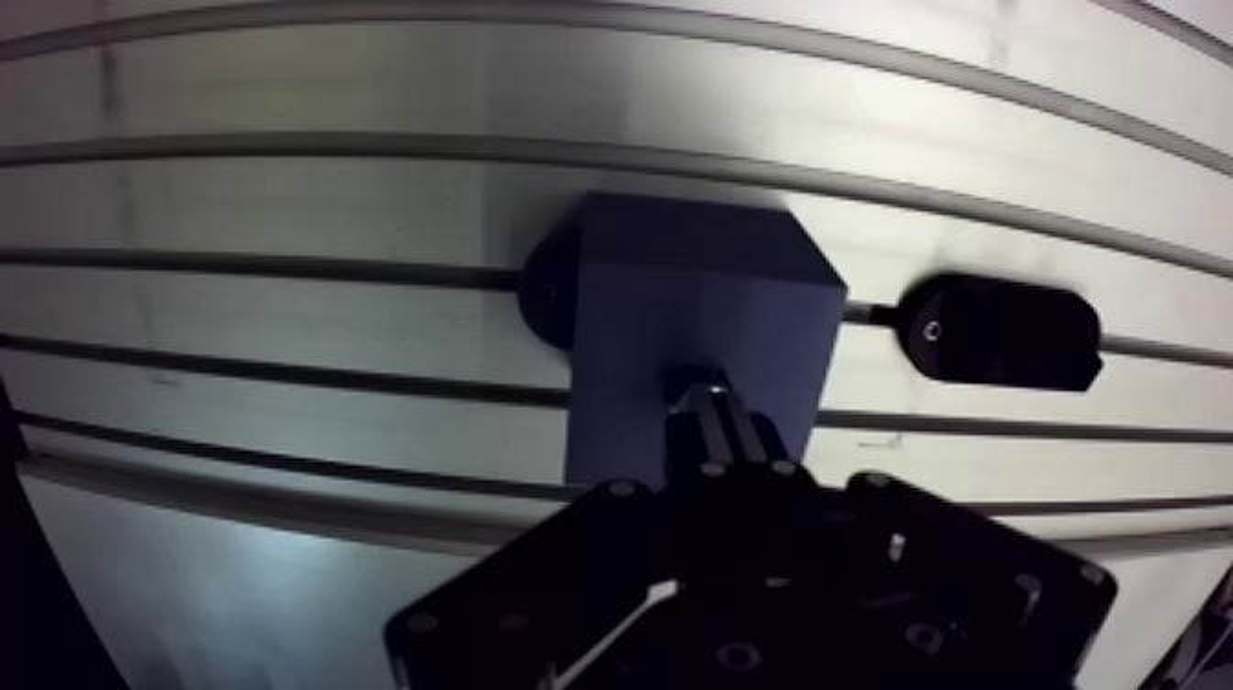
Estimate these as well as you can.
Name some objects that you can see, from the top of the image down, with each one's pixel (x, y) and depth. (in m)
- dark blue box: [665, 287]; 0.186 m
- dark blue round object: [547, 296]; 0.251 m
- black plastic device: [953, 327]; 0.253 m

